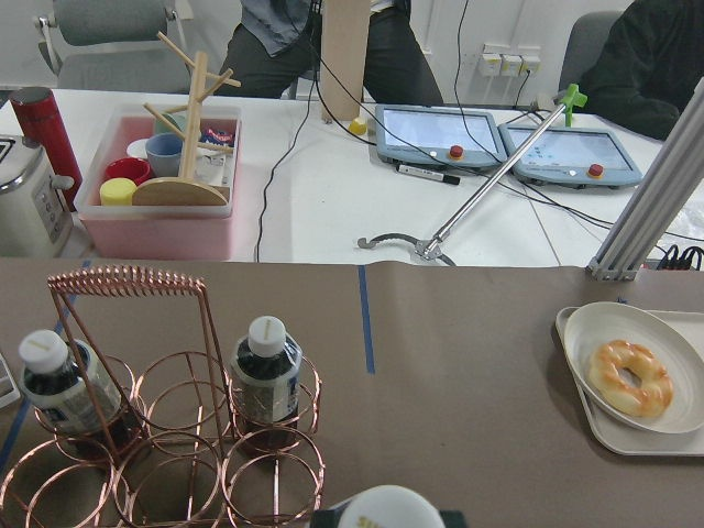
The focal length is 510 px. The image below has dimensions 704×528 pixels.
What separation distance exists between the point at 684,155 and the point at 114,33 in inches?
85.32

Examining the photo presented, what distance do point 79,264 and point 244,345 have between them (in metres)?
0.420

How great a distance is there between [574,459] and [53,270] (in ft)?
2.380

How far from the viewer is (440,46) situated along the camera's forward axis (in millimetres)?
2507

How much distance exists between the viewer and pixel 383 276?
769 mm

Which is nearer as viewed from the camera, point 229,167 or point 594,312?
point 594,312

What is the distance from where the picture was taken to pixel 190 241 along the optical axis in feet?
2.797

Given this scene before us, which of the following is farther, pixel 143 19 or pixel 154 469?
pixel 143 19

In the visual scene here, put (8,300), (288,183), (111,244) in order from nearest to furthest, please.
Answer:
(8,300) < (111,244) < (288,183)

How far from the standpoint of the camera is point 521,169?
3.729ft

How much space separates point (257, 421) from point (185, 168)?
523mm

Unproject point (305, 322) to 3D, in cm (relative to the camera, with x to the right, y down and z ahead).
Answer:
(-6.4, 7.6, 69.6)

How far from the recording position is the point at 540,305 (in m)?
0.755

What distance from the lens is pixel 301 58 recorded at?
1458 millimetres

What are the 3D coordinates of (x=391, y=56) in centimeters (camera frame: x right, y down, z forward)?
(10.9, -59.5, 144.8)

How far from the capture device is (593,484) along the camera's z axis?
1.879 ft

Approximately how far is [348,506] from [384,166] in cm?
105.1

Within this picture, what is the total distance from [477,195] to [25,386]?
2.775ft

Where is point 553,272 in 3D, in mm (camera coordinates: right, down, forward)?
(317, 8, 806)

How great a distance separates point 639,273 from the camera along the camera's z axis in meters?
0.821

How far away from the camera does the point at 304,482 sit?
549mm

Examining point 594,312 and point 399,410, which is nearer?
point 399,410

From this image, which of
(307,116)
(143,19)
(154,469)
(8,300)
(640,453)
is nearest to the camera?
(154,469)
